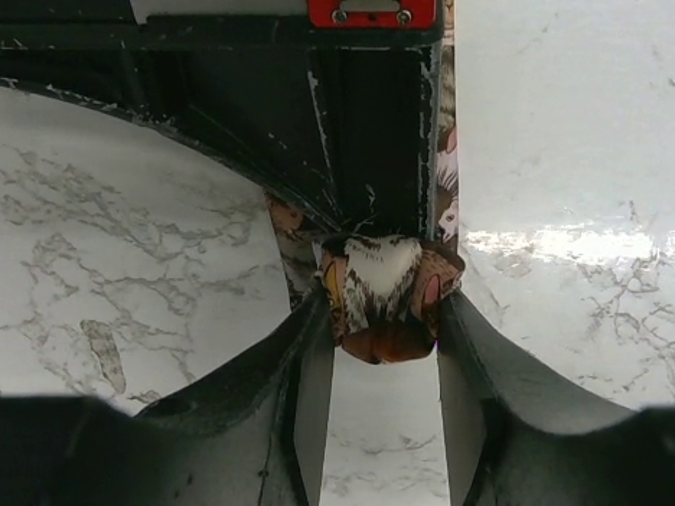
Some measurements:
Input: Can you estimate how far the surface at (281,464) is from the surface at (452,443), in centimeters?
Output: 4.5 cm
Input: Does the surface at (362,372) appear closer to the camera than the surface at (316,71) in this picture? Return a boolean.
Output: False
Input: In the actual world, the surface at (51,355) is how far from the surface at (71,141), in centimeters?
Output: 7.1 cm
Input: Looking at this photo, what's the depth of the surface at (114,107), in centimeters?
Output: 11.9 cm
Input: Depth of the surface at (452,443) from the viewer, in centimeters?
Output: 11.1 cm
Input: Where along the depth axis is the surface at (71,141), counting from the camera, in centimeters?
Output: 17.4 cm
